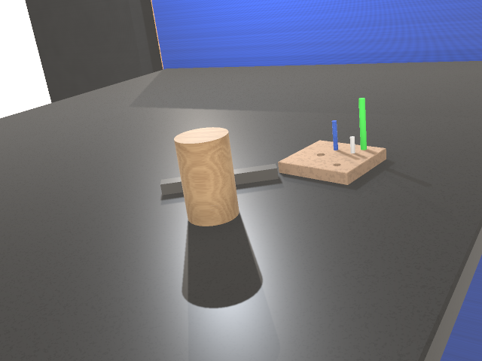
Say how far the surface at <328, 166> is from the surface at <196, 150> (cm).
14.3 cm.
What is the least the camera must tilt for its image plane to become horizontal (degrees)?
69°.
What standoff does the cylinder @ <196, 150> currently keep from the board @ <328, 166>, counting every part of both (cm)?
8.1 cm.
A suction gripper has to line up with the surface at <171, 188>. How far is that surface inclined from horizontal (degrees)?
90°.
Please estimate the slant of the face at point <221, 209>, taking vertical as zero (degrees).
0°.
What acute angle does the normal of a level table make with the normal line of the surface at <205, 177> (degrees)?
90°.
